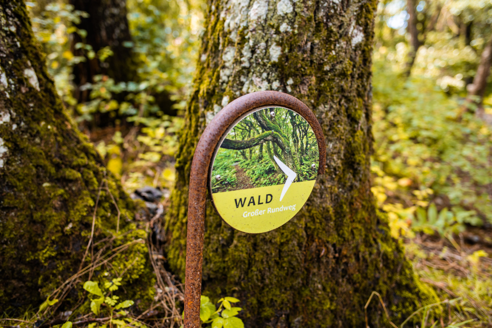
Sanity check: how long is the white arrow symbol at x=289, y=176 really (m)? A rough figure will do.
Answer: 0.05 meters.
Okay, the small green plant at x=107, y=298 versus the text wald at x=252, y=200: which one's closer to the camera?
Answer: The text wald.
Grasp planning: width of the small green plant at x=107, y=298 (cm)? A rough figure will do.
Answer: 8 centimeters.
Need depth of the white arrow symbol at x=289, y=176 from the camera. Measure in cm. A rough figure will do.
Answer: 32 centimeters.
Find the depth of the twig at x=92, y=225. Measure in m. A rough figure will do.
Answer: 0.46 meters.
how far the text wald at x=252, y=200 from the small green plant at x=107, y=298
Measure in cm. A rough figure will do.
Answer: 28 centimeters.
